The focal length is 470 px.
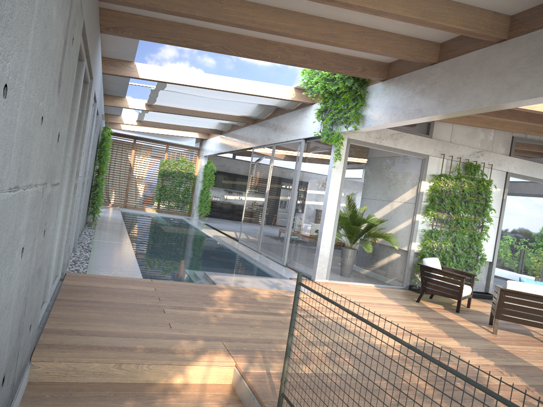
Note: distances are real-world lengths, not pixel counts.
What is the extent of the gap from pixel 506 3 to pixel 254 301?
14.4 feet

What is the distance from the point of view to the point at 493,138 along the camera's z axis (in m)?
9.66

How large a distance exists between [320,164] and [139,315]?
212 inches

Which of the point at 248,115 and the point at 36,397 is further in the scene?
the point at 248,115

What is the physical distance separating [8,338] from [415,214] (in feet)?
26.4

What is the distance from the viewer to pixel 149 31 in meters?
6.01

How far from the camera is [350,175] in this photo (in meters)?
8.65

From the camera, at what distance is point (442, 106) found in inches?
230

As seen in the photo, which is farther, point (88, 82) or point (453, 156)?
point (453, 156)

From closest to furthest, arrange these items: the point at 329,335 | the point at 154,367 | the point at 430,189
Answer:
the point at 154,367 < the point at 329,335 < the point at 430,189

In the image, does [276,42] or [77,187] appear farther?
[276,42]

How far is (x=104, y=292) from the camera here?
5369mm

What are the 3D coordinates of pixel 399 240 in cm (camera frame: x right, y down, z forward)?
(247, 72, 909)

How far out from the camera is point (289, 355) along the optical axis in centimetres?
305

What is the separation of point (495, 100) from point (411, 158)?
160 inches

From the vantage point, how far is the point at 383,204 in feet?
29.3

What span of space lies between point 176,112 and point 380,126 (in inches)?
283

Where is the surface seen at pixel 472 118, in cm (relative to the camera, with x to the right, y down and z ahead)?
(375, -159, 880)

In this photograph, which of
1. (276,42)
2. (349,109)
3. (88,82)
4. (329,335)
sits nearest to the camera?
(329,335)

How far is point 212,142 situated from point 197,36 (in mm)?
12763

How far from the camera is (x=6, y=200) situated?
1.69m

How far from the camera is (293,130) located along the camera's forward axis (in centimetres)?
1055

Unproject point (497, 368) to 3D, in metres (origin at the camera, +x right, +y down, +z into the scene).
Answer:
(2.29, 1.68, 4.77)
